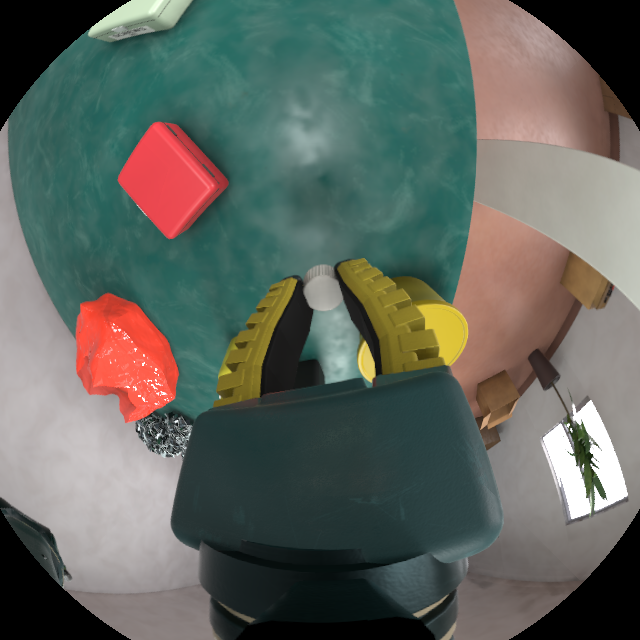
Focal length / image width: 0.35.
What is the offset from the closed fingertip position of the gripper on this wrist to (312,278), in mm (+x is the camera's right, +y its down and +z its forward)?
(-7, -6, -10)

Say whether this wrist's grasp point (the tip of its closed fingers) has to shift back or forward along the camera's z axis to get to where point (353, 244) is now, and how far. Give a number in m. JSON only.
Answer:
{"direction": "forward", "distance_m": 0.130}

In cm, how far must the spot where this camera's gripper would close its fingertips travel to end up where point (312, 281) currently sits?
1.3

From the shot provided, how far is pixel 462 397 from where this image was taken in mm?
41

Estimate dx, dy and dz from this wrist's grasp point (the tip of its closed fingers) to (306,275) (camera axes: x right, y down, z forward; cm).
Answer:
(-1.1, -1.0, -0.1)

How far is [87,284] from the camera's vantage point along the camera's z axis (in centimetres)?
27.8

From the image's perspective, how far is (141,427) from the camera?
537 millimetres

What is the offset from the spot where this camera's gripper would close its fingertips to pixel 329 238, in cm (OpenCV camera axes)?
(1.0, -8.3, 12.5)

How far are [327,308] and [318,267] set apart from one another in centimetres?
2.7

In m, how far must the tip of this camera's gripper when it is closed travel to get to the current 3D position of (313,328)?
0.219

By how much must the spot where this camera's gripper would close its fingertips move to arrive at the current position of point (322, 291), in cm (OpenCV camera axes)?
(-0.1, 0.1, -0.6)

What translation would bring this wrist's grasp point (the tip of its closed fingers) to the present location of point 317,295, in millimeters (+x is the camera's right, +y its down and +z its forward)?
(-4, 3, -4)

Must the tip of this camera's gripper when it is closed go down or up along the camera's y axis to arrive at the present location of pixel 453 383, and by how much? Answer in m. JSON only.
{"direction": "down", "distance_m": 0.033}

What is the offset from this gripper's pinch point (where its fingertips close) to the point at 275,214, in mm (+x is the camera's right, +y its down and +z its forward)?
(-55, -108, 104)

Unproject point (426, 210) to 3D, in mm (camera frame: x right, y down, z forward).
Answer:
(134, -138, 237)

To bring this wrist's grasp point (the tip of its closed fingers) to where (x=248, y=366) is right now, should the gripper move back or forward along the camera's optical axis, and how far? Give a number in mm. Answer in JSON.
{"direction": "back", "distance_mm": 54}

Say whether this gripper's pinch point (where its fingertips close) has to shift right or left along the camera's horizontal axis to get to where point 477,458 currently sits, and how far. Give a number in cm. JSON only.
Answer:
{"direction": "right", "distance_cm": 2.7}

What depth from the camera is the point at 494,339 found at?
4.787 ft

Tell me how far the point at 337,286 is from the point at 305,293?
2.0 cm

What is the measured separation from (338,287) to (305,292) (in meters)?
0.020
